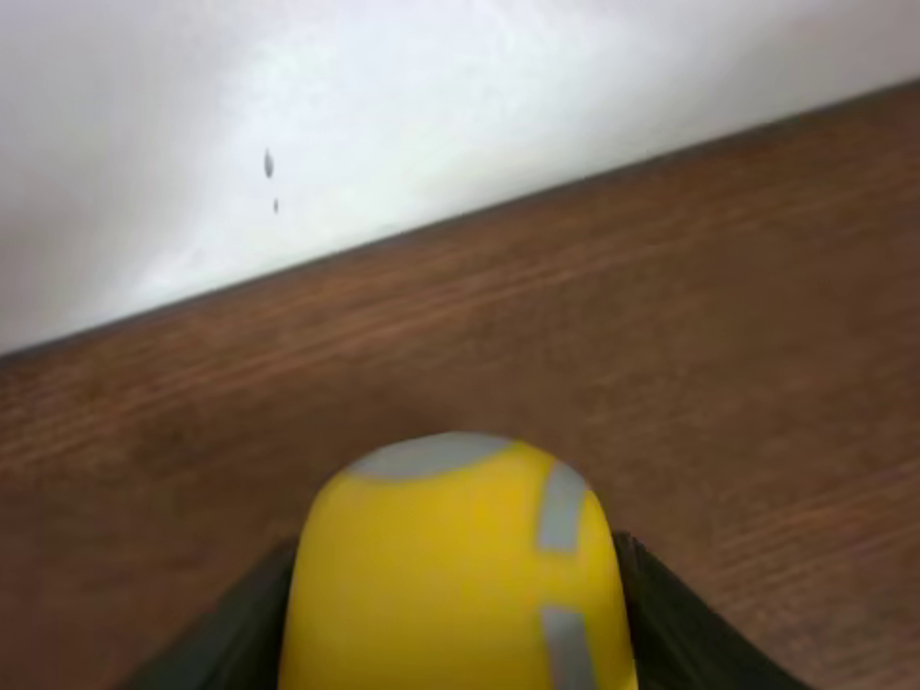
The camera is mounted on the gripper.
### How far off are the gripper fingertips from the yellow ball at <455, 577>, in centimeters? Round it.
2

